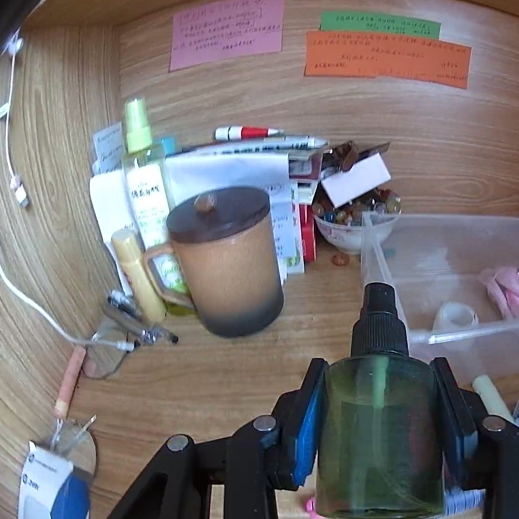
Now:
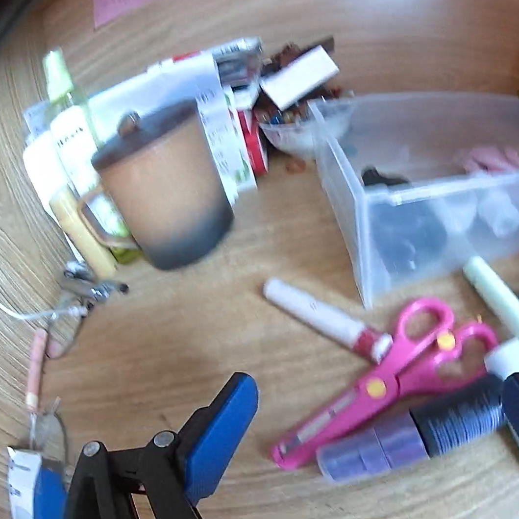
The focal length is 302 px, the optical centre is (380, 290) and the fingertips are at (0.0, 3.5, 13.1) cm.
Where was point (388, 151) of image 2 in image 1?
[423, 260]
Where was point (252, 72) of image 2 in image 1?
[316, 169]
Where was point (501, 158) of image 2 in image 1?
out of view
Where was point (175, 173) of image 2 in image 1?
[245, 262]
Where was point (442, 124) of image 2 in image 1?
[473, 240]
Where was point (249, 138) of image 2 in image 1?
[304, 229]
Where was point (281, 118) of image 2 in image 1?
[334, 215]
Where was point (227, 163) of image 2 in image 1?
[282, 248]
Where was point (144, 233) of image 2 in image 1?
[206, 302]
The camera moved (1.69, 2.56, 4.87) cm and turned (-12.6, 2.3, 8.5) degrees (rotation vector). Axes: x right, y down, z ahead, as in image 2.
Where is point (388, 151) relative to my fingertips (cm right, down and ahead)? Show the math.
Match in image 1: (423, 260)
Lens distortion: too large to triangulate
Depth ≈ 27.4 cm
Right of the camera ≈ 0.8 cm
Down from the camera ≈ -13.7 cm
Offset = (right, down, depth) - fingertips = (0.8, -13.7, 27.4) - (0.0, 3.5, 13.1) = (0.8, -17.2, 14.3) cm
Is that point where the fingertips would close? no
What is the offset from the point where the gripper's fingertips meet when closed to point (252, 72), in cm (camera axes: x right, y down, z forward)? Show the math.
Match in image 1: (316, 169)
Lens distortion: too large to triangulate
Depth ≈ 20.0 cm
Right of the camera ≈ -11.5 cm
Down from the camera ≈ -19.7 cm
Offset = (right, down, depth) - fingertips = (-11.5, -19.7, 20.0) - (0.0, 3.5, 13.1) = (-11.5, -23.2, 6.9) cm
Is that point where the fingertips would close? no
